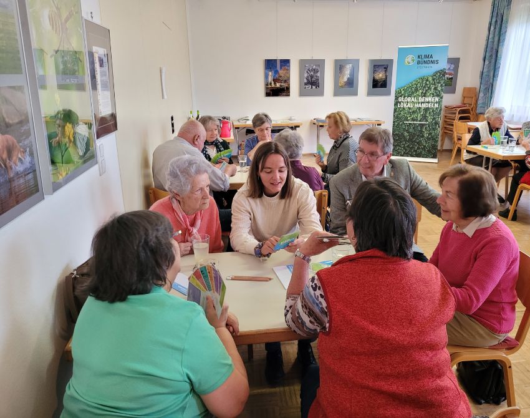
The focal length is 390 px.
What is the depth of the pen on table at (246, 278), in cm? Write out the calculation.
Edge pixels: (226, 278), (271, 279)
Physical size: about 21.3 cm
Size in the image = sqrt((271 - 226)^2 + (279 - 278)^2) = 45 px
Depth = focal length * physical size / size in the image = 390 * 21.3 / 45 = 184.6 cm
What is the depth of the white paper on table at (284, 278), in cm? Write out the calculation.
Edge pixels: (284, 265), (284, 289)
Physical size: about 11.6 cm
Size in the image = 289 - 265 = 24 px
Depth = focal length * physical size / size in the image = 390 * 11.6 / 24 = 188.5 cm
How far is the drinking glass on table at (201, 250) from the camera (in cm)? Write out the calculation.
Edge pixels: (199, 234), (199, 264)
Physical size: about 15.9 cm
Size in the image = 264 - 234 = 30 px
Depth = focal length * physical size / size in the image = 390 * 15.9 / 30 = 206.7 cm
